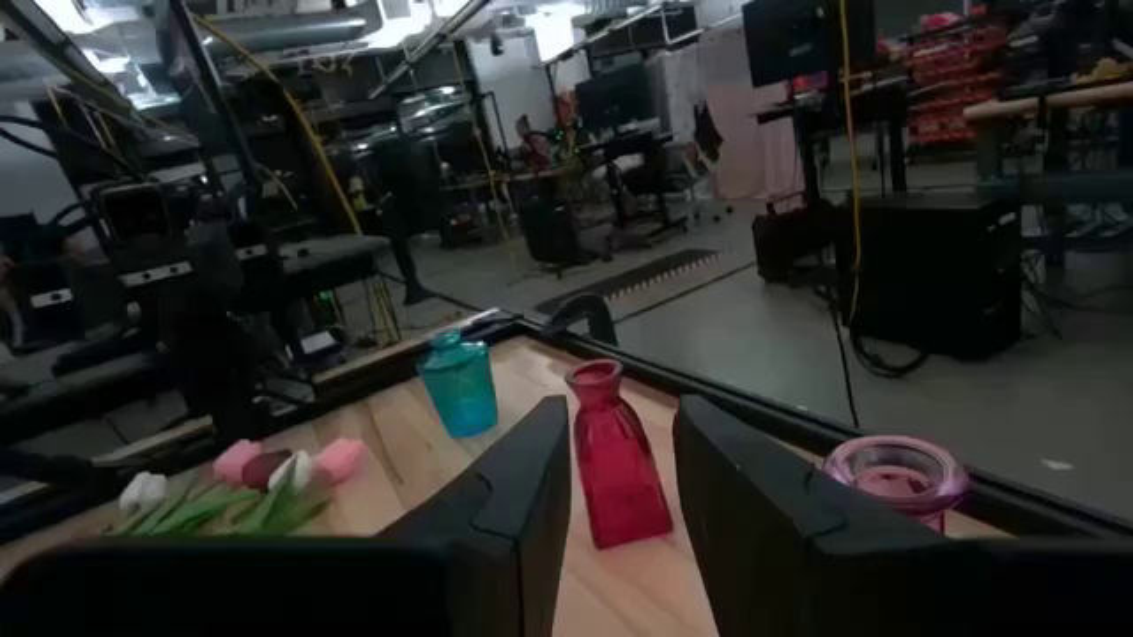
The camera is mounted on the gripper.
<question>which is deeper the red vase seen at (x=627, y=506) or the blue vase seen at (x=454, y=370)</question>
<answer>blue vase</answer>
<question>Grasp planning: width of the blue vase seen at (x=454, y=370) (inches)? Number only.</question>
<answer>2.4</answer>
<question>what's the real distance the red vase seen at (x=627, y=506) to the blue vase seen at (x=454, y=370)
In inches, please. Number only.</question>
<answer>9.5</answer>
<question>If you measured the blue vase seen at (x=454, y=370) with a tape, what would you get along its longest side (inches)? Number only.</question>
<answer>4.0</answer>
